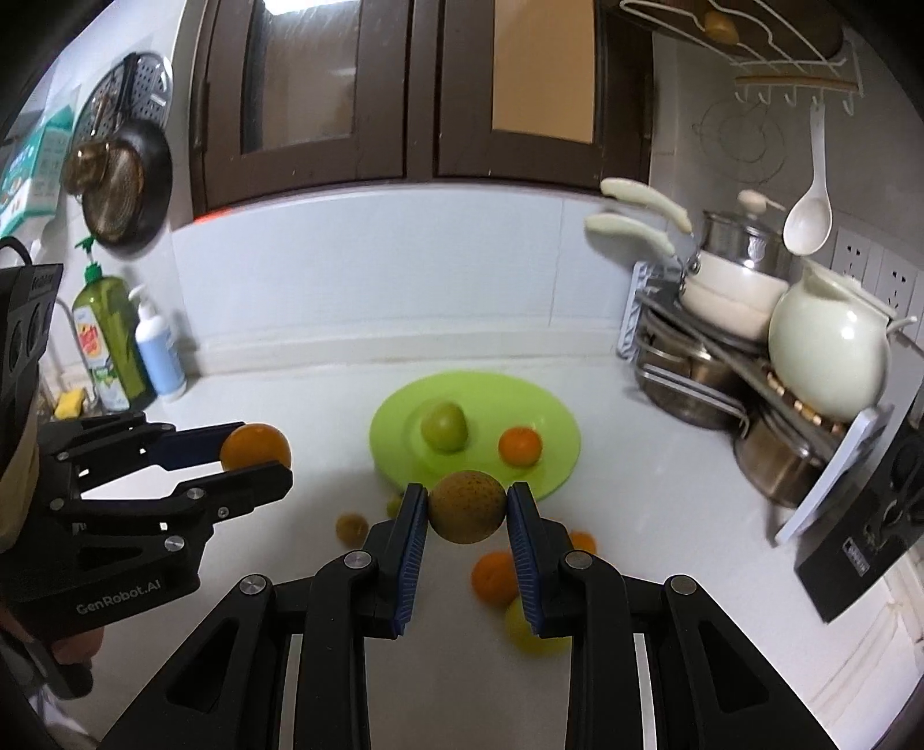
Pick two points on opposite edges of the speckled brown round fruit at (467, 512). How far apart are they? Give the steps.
True span ≈ 2.6 cm
Endpoints: (467, 469), (467, 544)
Span in pixels = 544 − 469 = 75 px
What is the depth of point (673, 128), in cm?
37.0
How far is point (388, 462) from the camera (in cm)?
33.2
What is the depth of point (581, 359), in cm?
55.6
